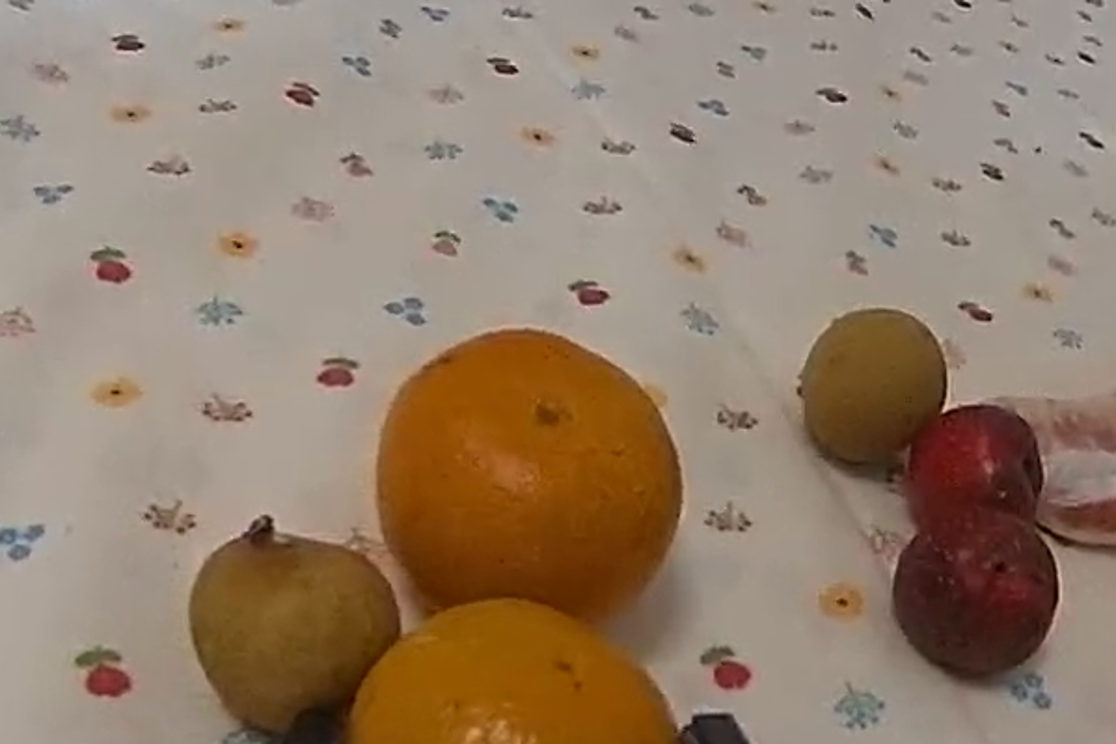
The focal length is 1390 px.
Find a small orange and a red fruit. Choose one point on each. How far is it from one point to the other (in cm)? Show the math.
Small orange: pixel (524, 463), depth ≈ 17.4 cm
Red fruit: pixel (969, 582), depth ≈ 19.9 cm
Offset across the image ≈ 6.9 cm
Depth offset = 19.9 - 17.4 = 2.5 cm
Straight-line distance = sqrt(offset across the image^2 + depth offset^2) = sqrt(6.9^2 + 2.5^2) = 7.3 cm
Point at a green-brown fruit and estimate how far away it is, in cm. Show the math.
Position in the image: (285, 616)
Opposite edges: (223, 702), (340, 547)
Apparent size = sqrt((340 - 223)^2 + (702 - 547)^2) = 194 px
Physical size ≈ 2.4 cm
Depth = focal length * physical size / apparent size = 1390 * 2.4 / 194 = 17.2 cm
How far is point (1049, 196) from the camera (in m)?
0.339
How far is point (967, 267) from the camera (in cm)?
30.1
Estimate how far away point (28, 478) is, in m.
0.195
